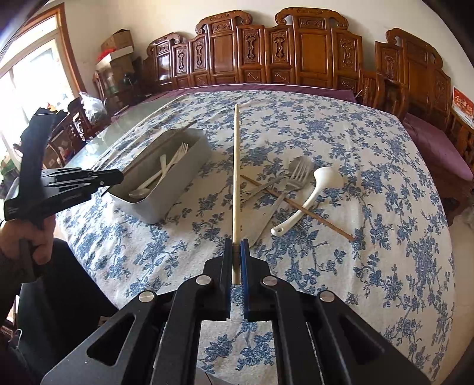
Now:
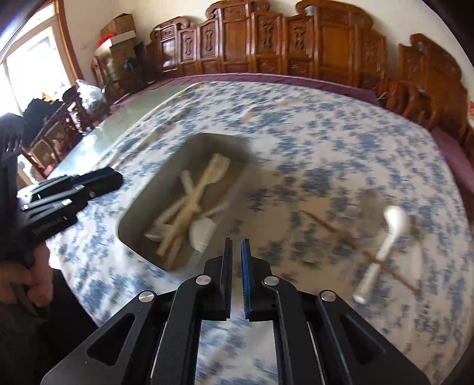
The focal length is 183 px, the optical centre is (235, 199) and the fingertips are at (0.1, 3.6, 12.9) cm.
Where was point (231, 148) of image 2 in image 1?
[191, 137]
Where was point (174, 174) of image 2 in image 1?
[153, 157]
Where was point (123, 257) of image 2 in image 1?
[111, 214]
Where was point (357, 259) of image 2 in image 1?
[280, 205]
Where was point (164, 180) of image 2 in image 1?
[147, 162]
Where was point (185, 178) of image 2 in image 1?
[160, 160]
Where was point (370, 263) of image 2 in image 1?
[294, 210]
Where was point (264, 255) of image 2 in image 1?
[202, 202]
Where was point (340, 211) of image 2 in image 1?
[270, 173]
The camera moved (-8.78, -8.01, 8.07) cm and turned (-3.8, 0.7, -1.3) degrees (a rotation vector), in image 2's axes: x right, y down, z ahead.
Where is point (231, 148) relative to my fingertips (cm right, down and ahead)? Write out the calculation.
In image 1: (191, 137)
Lens distortion: too large to triangulate
Estimated depth ≈ 27.8 cm
Right of the camera ≈ -0.7 cm
Down from the camera ≈ -8.1 cm
From the fingertips = (right, down, depth) - fingertips = (-0.7, -8.1, 27.8) - (0.1, 3.6, 12.9) = (-0.8, -11.7, 14.9) cm
Between the fingers? no
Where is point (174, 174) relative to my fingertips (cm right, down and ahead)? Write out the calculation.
In image 1: (153, 157)
Lens distortion: too large to triangulate
Estimated depth ≈ 27.2 cm
Right of the camera ≈ -9.5 cm
Down from the camera ≈ -3.9 cm
From the fingertips = (right, down, depth) - fingertips = (-9.5, -3.9, 27.2) - (0.1, 3.6, 12.9) = (-9.6, -7.5, 14.3) cm
Between the fingers? no
